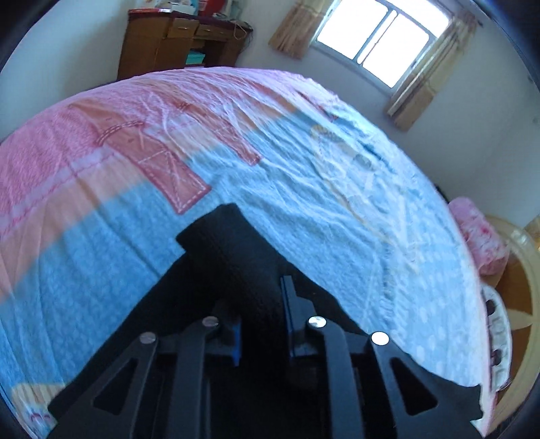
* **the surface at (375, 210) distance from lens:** 0.339 meters
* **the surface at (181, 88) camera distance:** 0.256 meters
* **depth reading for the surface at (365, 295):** 0.214 meters
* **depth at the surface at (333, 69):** 1.491 meters
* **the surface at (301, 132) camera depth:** 0.367 meters
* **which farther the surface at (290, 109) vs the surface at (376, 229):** the surface at (290, 109)
